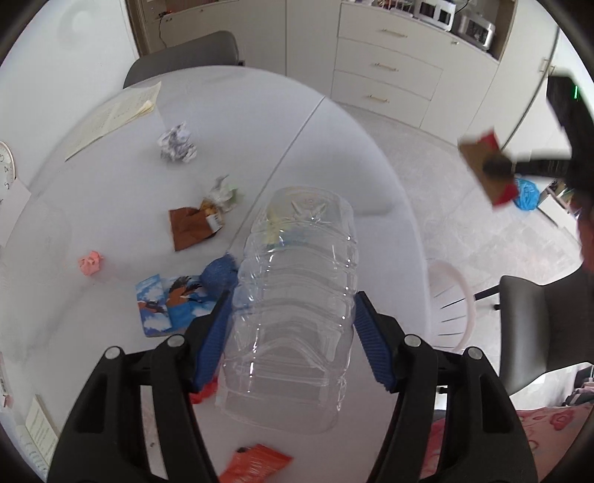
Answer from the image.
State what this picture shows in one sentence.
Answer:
The picture shows a gripper around a clear plastic bottle over a white table littered with wrappers and crumpled paper, in a room with white cabinets.
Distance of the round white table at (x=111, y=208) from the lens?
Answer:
26.9 centimetres
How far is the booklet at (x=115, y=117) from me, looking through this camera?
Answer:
40.6 centimetres
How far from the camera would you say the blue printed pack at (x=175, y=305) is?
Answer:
16.8 centimetres
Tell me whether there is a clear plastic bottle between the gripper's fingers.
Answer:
Yes, there is.
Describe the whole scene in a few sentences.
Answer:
A black gripper with blue pads is positioned around a clear plastic bottle above a white table scattered with crumpled paper, wrappers and other litter. Dark chairs stand around the table, and white cabinets with drawers line the background. On the right, another dark tool holds a brown and red item over the pale floor.
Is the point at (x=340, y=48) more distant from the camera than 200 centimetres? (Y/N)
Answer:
N
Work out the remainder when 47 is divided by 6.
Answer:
The remainder is 5, because 6 times 7 is 42 and 47 minus 42 is 5.
